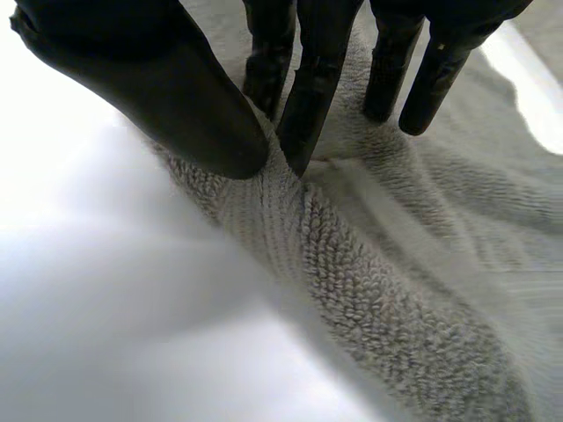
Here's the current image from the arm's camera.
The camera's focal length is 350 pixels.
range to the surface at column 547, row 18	0.63 m
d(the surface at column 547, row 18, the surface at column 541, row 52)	0.06 m
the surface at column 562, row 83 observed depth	0.61 m
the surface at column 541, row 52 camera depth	0.64 m
